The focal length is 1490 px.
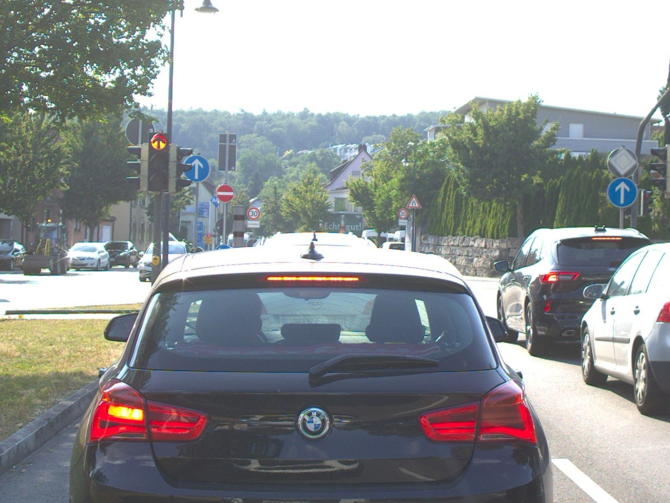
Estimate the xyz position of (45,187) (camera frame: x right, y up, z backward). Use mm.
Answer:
(-14926, 3300, -76728)

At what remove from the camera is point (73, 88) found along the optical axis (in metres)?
16.9

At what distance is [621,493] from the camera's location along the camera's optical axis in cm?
901

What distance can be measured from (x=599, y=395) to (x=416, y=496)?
9.78 m

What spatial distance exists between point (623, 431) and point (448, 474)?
7070 millimetres

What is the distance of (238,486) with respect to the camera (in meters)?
4.86

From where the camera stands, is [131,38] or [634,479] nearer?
[634,479]

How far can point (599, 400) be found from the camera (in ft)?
45.4

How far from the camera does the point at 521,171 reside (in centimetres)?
6163

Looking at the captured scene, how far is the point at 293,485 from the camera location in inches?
193

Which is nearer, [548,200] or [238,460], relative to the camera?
[238,460]

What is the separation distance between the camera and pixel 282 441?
16.0ft

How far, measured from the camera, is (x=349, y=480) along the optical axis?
4.86 m

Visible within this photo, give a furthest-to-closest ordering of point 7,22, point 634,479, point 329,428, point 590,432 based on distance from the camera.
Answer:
point 7,22 > point 590,432 > point 634,479 > point 329,428

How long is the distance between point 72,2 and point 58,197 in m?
64.4

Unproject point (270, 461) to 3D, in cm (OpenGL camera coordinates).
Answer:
(-21, -67, -483)

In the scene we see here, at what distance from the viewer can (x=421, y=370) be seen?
527 centimetres

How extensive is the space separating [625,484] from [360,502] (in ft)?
15.6

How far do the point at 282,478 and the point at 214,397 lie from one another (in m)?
0.34

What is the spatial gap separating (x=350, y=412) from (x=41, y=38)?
12.7 m

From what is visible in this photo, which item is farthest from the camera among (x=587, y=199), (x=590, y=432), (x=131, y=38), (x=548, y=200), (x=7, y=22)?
(x=548, y=200)

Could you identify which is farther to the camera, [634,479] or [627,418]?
[627,418]

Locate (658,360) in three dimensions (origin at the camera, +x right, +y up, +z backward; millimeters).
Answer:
(2701, -904, -12506)
